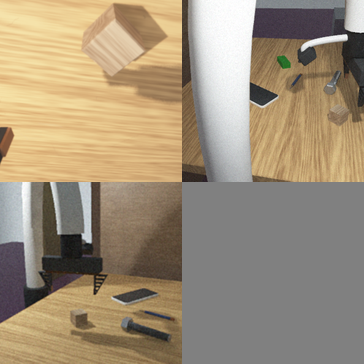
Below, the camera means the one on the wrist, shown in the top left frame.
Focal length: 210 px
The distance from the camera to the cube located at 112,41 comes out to 15 centimetres.
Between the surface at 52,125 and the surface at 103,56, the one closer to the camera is the surface at 103,56.
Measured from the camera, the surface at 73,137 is 28 centimetres away.
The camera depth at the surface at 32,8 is 17 centimetres.
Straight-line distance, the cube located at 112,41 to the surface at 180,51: 8 centimetres.
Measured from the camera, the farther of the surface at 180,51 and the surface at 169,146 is the surface at 169,146.
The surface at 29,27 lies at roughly 19 centimetres from the camera.
